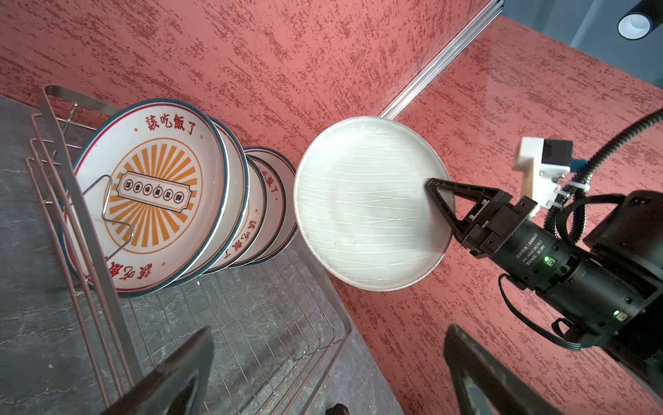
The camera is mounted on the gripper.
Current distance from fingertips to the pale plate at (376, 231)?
roughly 21.5 cm

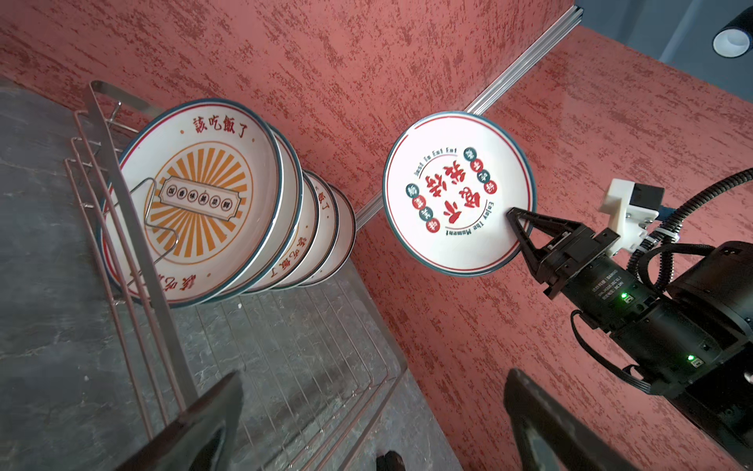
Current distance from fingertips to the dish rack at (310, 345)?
roughly 37.6 cm

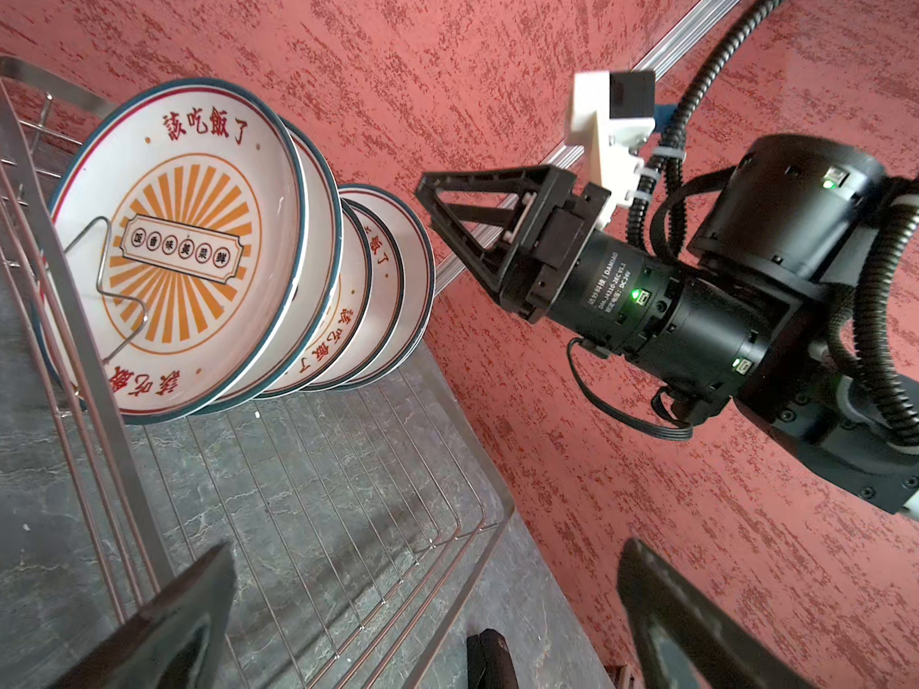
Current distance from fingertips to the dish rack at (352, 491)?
roughly 32.0 cm

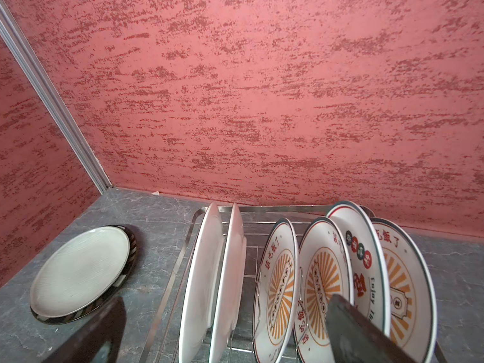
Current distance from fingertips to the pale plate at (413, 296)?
roughly 23.4 cm

